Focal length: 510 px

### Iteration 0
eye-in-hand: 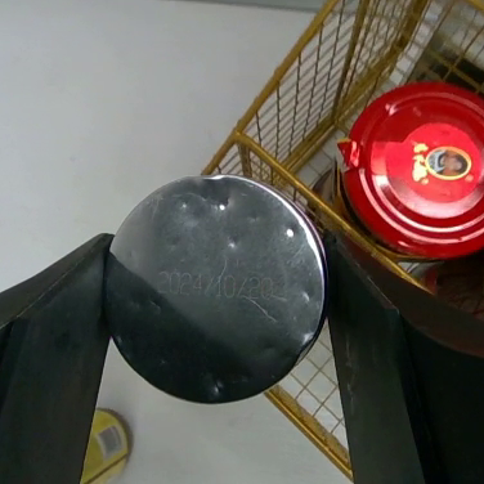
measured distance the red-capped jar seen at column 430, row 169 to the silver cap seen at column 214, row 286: 98 mm

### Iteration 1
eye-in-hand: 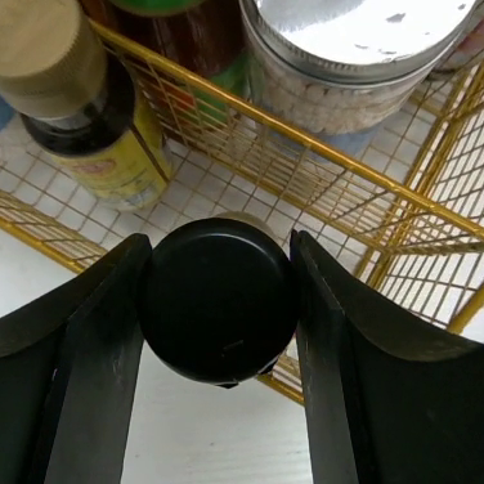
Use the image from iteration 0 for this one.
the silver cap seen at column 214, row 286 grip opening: 55 mm
